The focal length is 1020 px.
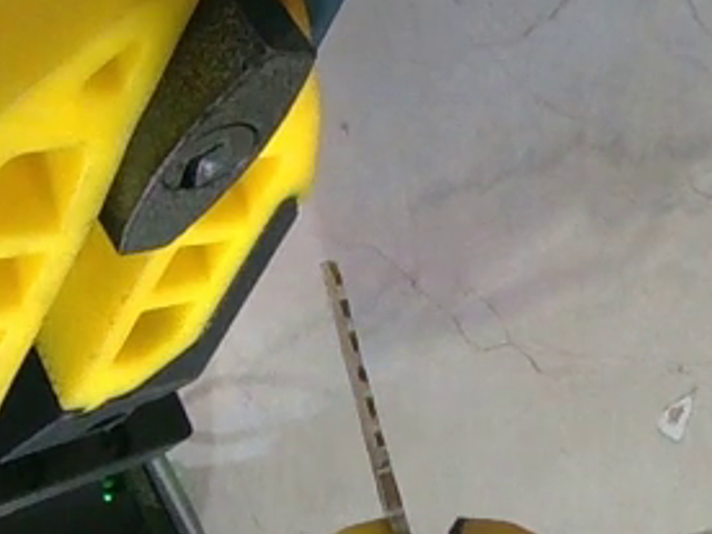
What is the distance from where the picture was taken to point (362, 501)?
27.5 centimetres

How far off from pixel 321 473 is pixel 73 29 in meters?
0.23

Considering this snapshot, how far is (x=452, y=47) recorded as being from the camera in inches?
8.93

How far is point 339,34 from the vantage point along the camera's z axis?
0.28 meters

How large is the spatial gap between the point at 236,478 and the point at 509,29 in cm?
21.1

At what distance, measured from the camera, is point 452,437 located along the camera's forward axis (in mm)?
233

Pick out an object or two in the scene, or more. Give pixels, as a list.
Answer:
- key (362, 406)

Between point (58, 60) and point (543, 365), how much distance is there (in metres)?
0.14

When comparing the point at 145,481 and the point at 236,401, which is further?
the point at 145,481

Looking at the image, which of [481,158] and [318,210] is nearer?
[481,158]

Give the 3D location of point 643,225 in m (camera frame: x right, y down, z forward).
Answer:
(0.050, -0.007, 0.174)

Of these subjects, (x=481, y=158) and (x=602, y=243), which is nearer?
(x=602, y=243)

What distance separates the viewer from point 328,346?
0.29m

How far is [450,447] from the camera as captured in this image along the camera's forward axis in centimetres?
23.5

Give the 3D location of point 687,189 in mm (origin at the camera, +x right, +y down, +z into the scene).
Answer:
(55, -13, 165)

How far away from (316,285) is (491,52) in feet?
0.34

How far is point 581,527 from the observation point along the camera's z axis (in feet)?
0.63

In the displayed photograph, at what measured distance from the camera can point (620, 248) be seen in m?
0.18
